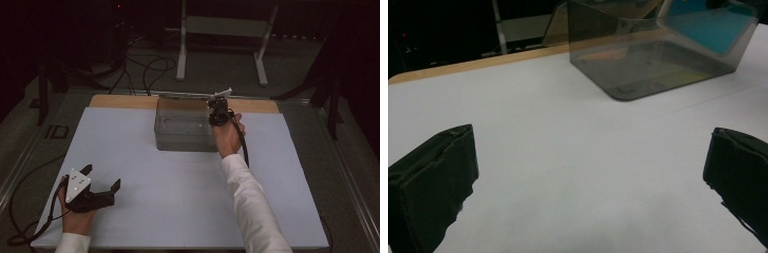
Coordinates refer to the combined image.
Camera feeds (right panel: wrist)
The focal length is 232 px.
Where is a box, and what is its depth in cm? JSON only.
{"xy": [656, 58], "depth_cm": 27.3}
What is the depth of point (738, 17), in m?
0.29
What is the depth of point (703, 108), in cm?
28.1
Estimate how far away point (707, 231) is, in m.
0.16
